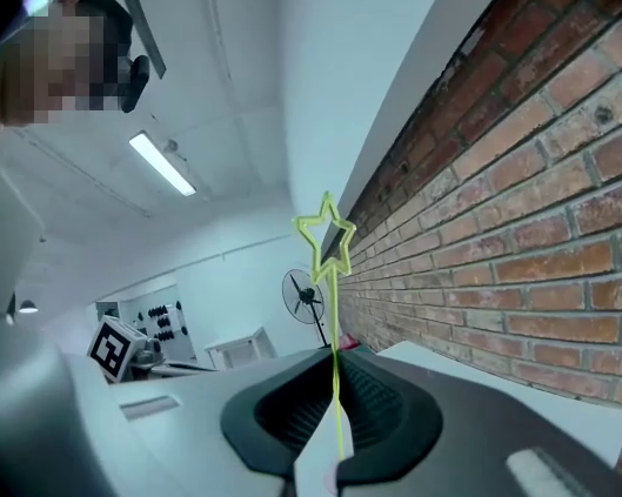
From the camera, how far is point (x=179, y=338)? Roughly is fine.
398 centimeters.
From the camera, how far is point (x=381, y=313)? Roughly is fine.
91 centimeters.
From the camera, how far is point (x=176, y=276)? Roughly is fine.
292 centimeters.
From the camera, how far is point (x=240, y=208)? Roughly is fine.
321 centimeters.
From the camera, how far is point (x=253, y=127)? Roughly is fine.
192 centimeters.
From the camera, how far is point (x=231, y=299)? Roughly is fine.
284 centimeters.
